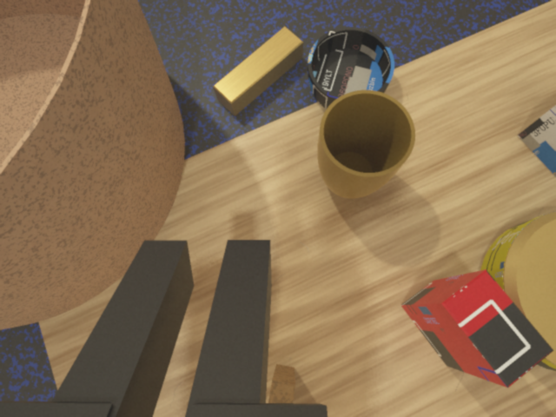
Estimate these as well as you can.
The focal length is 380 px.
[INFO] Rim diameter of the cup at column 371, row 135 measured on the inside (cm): 4.2
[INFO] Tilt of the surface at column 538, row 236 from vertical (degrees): 89
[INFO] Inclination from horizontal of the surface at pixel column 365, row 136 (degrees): 80
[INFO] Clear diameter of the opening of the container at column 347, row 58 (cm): 5.0
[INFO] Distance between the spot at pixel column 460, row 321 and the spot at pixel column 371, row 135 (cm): 11.3
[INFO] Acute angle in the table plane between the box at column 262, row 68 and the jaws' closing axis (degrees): 44
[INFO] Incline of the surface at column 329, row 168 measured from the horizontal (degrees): 89
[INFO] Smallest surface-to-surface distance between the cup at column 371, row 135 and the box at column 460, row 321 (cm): 5.8
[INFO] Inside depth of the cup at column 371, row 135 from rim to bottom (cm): 5.8
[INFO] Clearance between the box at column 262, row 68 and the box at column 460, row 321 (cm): 16.0
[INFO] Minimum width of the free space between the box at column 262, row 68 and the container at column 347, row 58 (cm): 0.9
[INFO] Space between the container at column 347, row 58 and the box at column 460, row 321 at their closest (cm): 11.4
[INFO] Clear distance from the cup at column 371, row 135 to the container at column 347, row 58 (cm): 2.0
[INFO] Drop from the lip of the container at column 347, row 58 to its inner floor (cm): 1.7
